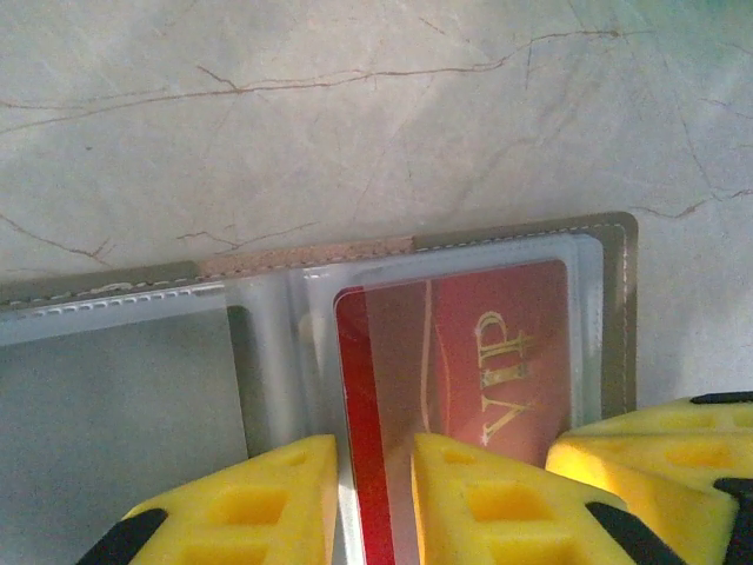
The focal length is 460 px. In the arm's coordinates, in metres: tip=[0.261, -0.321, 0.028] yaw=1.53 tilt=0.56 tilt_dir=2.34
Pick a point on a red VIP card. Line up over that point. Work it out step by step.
Red VIP card: pixel (459, 356)
Where the gripper would land: (373, 458)
Offset right in the picture ≈ 0.019 m
Offset up in the picture ≈ 0.020 m
Picture right, in the arm's axes = (cos(yaw), sin(yaw)) = (cos(1.53), sin(1.53)) = (0.041, 0.999)
Picture up, in the arm's axes = (-sin(yaw), cos(yaw)) = (-0.999, 0.041)
Move = offset right × picture right + offset up × picture up = 0.019 × (0.041, 0.999) + 0.020 × (-0.999, 0.041) = (-0.019, 0.020) m
Target = tip + move = (0.261, -0.321) + (-0.019, 0.020) = (0.242, -0.301) m
Length of the move = √((-0.019)² + 0.020²) = 0.028 m
Lined up already (within 0.02 m)? 0.028 ≥ 0.02, so no
